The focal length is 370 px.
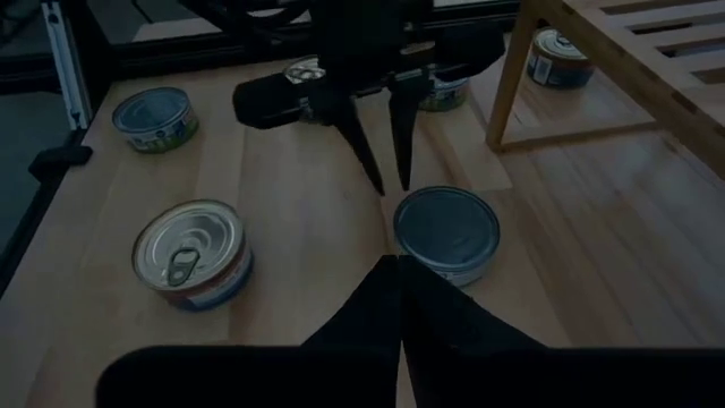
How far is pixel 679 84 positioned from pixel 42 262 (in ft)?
1.59

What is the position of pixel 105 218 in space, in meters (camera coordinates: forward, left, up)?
(0.359, 0.256, -0.012)

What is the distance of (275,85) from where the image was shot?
25.5 cm

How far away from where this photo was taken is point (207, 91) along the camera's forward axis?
49.5cm

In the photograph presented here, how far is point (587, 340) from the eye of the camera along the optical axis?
0.27 metres

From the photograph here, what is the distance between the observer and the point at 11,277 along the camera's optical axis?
1.050 ft

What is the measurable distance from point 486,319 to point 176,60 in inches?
22.93

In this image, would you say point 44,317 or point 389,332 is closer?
point 389,332

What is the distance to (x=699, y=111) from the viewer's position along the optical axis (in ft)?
0.55

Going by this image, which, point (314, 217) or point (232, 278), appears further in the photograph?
point (314, 217)

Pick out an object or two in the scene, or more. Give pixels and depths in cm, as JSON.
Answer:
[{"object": "pale silver-lidded tin", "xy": [445, 231], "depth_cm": 29.7}, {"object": "gold pull-tab tin", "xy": [180, 252], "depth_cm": 28.3}]

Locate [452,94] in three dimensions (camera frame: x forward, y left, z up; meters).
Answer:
(0.430, -0.101, 0.129)

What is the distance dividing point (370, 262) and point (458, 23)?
1.379 ft

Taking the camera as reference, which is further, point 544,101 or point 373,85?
point 544,101

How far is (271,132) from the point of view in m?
0.43

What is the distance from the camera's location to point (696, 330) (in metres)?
0.27

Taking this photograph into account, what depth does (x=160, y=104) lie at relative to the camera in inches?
16.60

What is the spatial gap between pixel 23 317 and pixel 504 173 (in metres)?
0.44
